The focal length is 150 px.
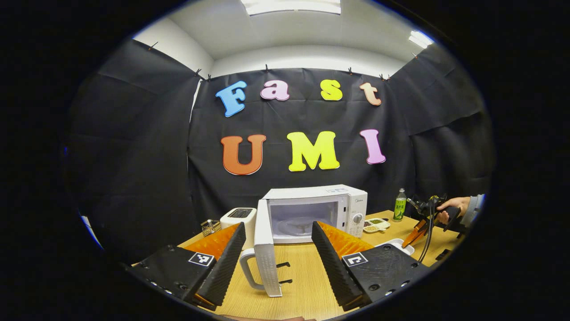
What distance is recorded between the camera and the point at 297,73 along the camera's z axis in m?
0.948

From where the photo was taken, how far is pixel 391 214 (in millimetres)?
625

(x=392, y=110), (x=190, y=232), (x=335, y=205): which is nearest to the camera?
(x=335, y=205)

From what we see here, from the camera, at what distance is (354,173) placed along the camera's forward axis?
0.847 metres

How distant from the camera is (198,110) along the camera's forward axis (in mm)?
866

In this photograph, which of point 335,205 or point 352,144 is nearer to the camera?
point 335,205

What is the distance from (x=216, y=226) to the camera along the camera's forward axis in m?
0.505

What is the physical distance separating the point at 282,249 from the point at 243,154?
2.166ft

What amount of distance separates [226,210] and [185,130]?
0.669 meters

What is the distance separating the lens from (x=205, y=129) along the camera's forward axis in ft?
2.855

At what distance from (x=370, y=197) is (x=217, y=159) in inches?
42.55

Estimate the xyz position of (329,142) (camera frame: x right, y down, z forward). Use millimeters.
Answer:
(310, -147, 897)

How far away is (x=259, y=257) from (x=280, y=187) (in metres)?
0.701

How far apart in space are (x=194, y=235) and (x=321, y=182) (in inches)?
37.73

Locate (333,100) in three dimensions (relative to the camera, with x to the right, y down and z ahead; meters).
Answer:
(0.385, -0.527, 0.935)

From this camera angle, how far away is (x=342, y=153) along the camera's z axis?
880mm

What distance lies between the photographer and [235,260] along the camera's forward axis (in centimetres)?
8.9

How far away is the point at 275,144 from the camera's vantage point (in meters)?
0.903

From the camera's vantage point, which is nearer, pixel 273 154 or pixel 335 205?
pixel 335 205

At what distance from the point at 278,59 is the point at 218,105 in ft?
2.358

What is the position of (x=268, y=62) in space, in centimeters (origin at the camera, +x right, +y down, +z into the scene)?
(-12.6, -101.4, 96.6)

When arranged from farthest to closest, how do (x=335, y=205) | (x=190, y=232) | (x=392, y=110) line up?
(x=392, y=110) → (x=190, y=232) → (x=335, y=205)
